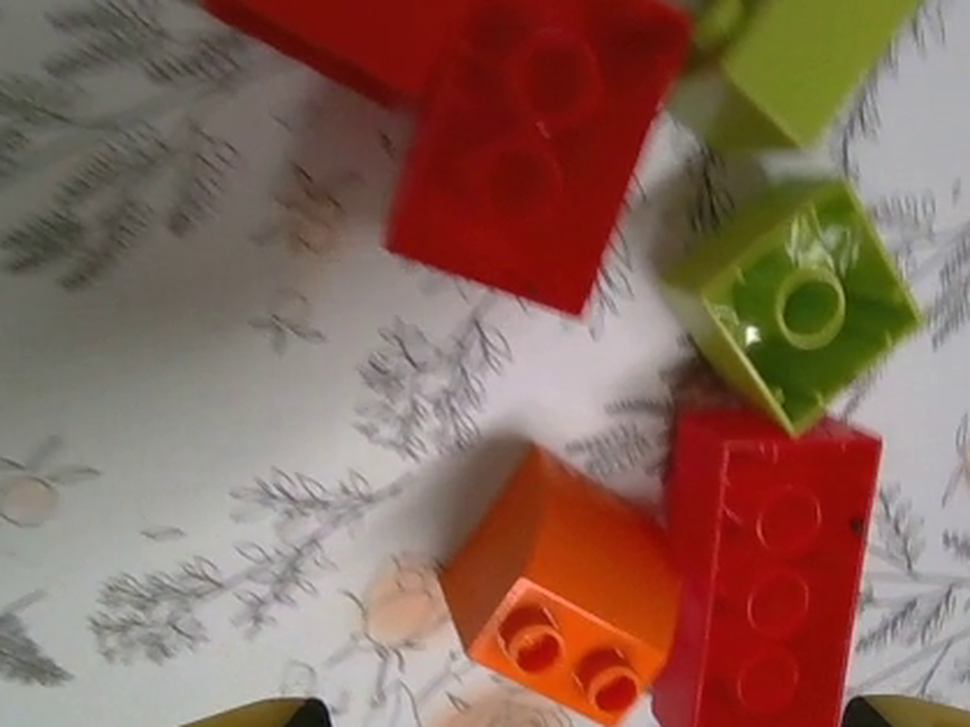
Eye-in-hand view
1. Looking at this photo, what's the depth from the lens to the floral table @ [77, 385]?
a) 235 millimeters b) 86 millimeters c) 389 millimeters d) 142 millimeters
d
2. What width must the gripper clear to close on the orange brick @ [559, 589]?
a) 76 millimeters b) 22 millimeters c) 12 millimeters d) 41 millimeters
d
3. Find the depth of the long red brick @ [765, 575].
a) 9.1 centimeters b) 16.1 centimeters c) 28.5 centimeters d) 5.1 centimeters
b
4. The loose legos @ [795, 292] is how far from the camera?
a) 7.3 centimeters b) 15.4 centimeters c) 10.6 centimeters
b
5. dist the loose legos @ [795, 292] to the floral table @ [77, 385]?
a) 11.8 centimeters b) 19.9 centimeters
a
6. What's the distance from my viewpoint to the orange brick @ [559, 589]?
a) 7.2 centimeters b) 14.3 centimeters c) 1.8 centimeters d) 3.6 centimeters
b
